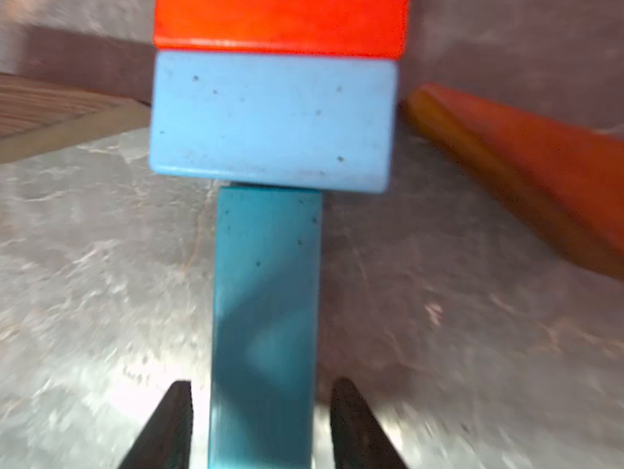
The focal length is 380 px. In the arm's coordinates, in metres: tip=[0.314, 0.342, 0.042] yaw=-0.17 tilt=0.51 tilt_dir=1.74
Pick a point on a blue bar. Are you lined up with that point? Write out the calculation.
Blue bar: pixel (268, 219)
Spot straight below the gripper: (264, 389)
Gap right in the picture ≈ 0.001 m
Gap up in the picture ≈ 0.044 m
Picture right, in the arm's axes = (cos(yaw), sin(yaw)) = (cos(-0.17), sin(-0.17)) = (0.986, -0.169)
Picture up, in the arm's axes = (-sin(yaw), cos(yaw)) = (0.169, 0.986)
Move = gap right * picture right + gap up * picture up = 0.001 * (0.986, -0.169) + 0.044 * (0.169, 0.986) = (0.008, 0.043) m
New position = tip + move = (0.314, 0.342) + (0.008, 0.043) = (0.322, 0.385) m
Distance to move = sqrt(0.008^2 + 0.043^2) = 0.044 m
Lined up (within 0.02 m)? 0.044 >= 0.02, so no
